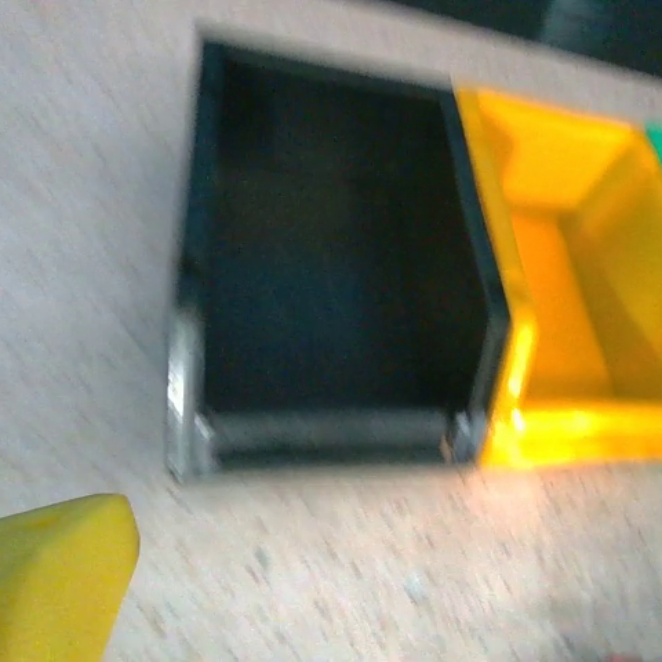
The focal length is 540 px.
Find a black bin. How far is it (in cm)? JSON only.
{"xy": [339, 327], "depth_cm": 26.7}
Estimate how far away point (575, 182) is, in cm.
32.7
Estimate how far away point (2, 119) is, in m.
0.268
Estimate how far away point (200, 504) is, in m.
0.212
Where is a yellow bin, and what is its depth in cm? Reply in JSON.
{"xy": [624, 348], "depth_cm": 29.9}
